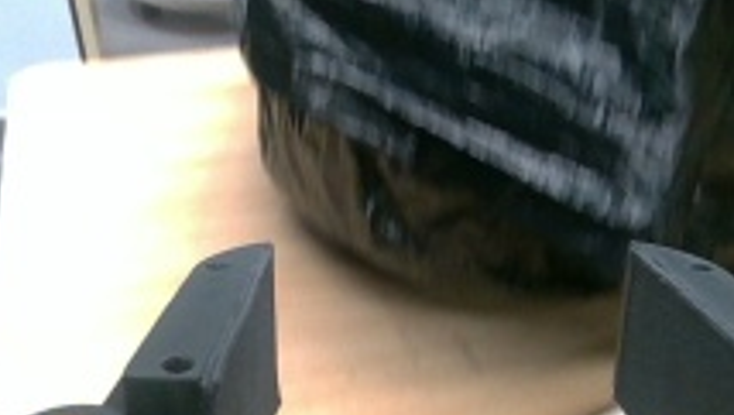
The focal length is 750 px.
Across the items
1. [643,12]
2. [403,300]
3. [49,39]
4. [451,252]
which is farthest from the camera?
[49,39]

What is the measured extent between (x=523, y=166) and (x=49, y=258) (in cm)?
21.0

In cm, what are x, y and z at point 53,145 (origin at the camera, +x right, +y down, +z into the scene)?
(-16.2, -3.2, 38.9)

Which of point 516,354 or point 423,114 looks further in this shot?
point 516,354

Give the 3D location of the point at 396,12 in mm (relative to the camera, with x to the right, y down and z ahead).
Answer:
(8, -52, 204)

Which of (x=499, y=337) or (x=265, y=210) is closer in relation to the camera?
(x=499, y=337)

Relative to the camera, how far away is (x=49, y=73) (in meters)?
0.456

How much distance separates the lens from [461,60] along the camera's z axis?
200 mm

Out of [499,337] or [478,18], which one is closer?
[478,18]

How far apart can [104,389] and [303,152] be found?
10.7 cm

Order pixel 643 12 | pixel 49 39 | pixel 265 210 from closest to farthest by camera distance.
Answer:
pixel 643 12, pixel 265 210, pixel 49 39

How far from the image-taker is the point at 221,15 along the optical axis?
2071mm

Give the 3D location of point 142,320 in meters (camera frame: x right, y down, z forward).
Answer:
(-0.086, 0.043, 0.283)

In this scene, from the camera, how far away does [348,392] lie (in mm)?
259

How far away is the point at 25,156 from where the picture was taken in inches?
14.92

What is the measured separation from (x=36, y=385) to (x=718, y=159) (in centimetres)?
22.9

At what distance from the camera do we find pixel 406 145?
0.690 ft

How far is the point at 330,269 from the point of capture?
1.034 ft

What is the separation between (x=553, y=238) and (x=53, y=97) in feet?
1.082

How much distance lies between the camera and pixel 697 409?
0.269 feet

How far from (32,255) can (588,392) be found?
23.0 centimetres

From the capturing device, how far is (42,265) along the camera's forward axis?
307mm

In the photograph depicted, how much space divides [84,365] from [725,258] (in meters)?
0.215
